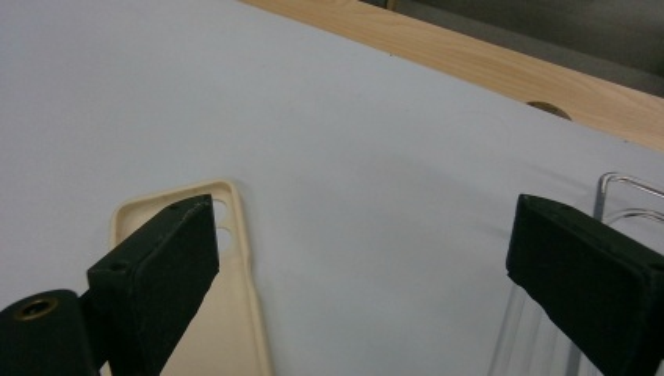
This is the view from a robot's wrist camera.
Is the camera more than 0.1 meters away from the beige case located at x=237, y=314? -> yes
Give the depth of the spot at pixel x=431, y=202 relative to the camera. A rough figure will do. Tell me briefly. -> About 0.23 meters.
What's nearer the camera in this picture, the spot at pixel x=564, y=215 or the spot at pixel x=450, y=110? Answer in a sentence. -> The spot at pixel x=564, y=215 is the nearer one.
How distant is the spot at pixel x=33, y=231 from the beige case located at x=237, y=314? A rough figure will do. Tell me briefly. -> approx 0.15 meters
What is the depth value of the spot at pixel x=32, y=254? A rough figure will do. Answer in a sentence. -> I'd say 0.21 meters.
